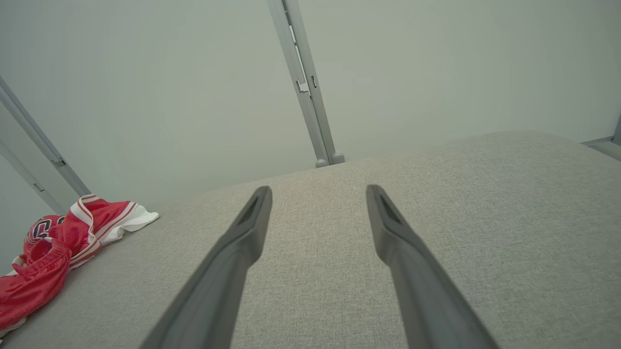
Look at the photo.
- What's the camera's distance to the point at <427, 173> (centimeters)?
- It's roughly 35.4 cm from the lens.
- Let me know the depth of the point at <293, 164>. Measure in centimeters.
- It's roughly 80.7 cm from the lens.
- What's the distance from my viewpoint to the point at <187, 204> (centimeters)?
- 49.1 cm or so.
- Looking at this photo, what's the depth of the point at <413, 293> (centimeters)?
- I'd estimate 6.2 cm.
